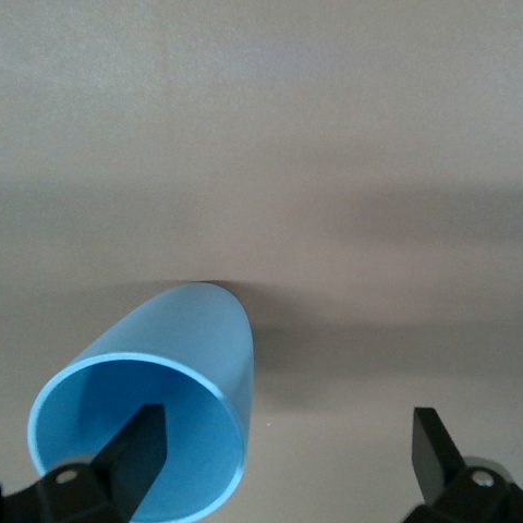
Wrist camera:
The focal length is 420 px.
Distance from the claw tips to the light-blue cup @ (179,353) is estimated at 5.0 centimeters.
